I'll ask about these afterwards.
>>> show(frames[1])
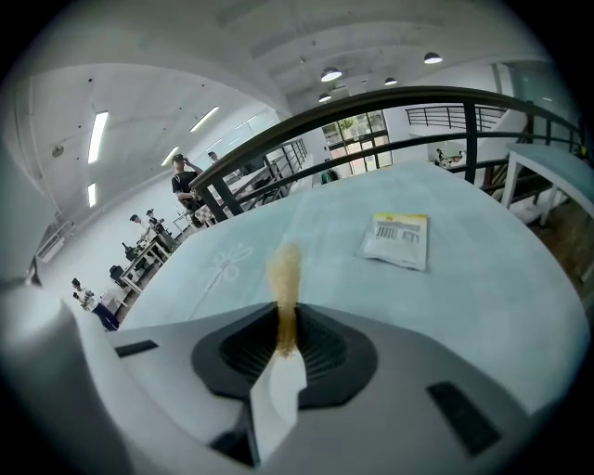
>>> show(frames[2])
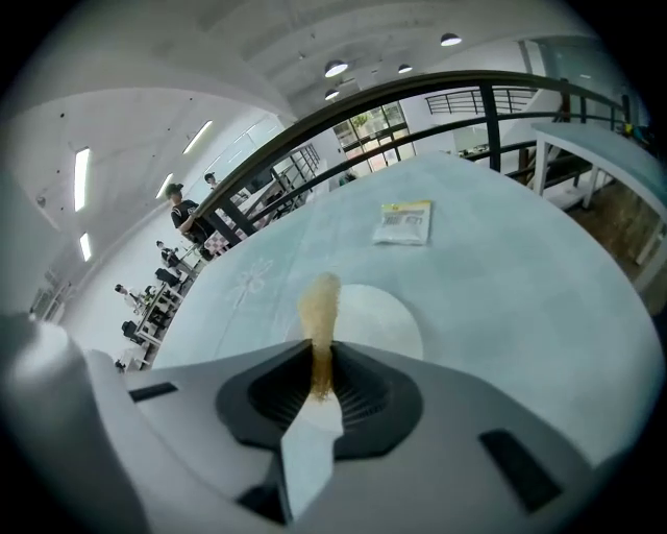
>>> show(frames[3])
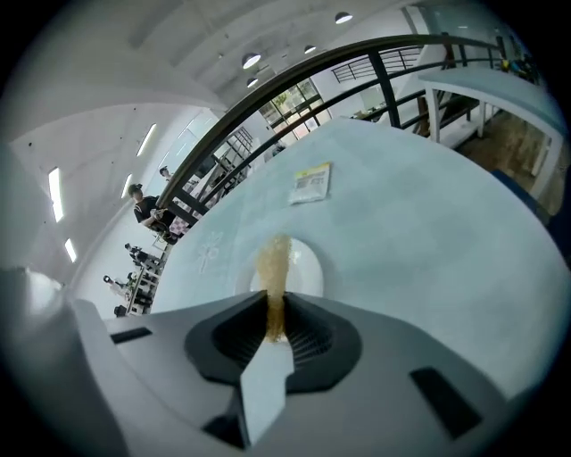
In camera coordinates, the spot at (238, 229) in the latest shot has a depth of 34.7 cm.
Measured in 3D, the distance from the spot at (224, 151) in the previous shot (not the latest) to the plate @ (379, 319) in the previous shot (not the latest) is 534.9 cm.
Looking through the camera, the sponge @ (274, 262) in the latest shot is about 10.3 cm away.
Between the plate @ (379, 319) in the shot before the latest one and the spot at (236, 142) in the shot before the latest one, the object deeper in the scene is the spot at (236, 142) in the shot before the latest one.
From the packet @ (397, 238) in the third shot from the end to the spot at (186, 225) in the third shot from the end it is 608.2 cm.
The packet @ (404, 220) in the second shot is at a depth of 23.0 cm.
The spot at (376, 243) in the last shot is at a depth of 13.8 cm.
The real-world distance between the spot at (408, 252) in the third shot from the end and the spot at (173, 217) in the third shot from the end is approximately 605.9 cm.
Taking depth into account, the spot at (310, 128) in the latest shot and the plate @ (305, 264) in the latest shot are 659.0 cm apart.
